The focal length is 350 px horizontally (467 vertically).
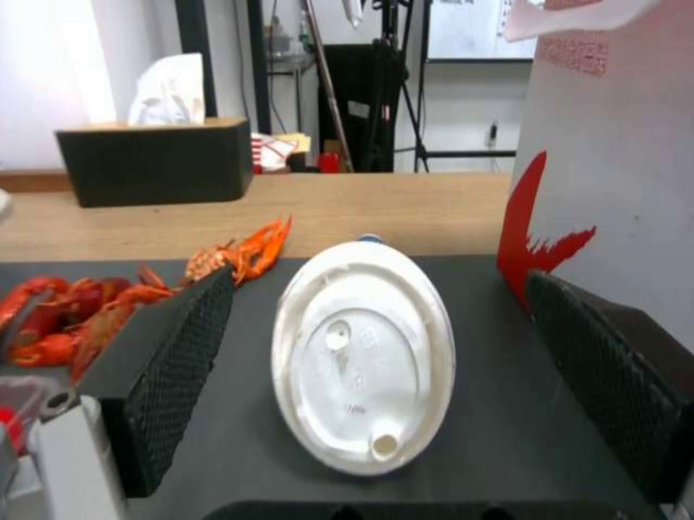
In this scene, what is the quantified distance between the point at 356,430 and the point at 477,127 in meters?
2.69

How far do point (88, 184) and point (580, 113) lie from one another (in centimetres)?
56.6

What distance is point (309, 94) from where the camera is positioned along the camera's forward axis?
77.92 inches

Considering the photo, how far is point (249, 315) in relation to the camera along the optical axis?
29.6cm

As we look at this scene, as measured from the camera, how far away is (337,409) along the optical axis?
0.550 feet

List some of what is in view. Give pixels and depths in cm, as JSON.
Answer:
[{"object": "white-lidded cup", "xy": [364, 357], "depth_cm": 16.2}]

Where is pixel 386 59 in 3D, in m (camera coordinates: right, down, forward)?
(0.197, -0.795, 1.828)

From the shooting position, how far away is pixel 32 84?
504mm

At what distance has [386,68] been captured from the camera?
6.084 ft

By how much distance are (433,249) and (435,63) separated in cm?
211.3

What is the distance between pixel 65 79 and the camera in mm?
504

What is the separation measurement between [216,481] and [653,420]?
0.19 m

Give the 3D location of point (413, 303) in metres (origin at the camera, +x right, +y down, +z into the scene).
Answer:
(0.029, 0.014, 0.160)

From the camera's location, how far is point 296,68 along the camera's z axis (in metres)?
1.55

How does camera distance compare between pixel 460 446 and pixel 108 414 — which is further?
pixel 460 446

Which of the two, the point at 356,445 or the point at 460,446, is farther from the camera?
the point at 460,446

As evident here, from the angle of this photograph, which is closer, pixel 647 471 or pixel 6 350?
pixel 647 471

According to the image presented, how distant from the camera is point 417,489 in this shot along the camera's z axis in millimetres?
179
